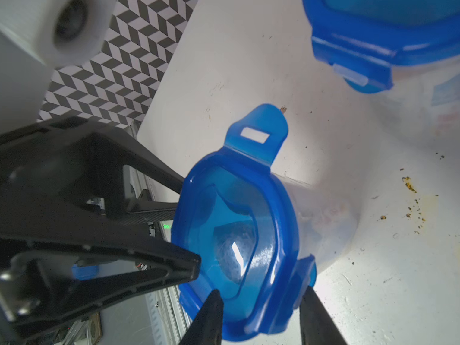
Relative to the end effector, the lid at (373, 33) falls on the right.
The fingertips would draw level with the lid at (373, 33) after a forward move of 0.5 inches.
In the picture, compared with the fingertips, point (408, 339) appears lower.
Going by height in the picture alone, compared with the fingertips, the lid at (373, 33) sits higher.
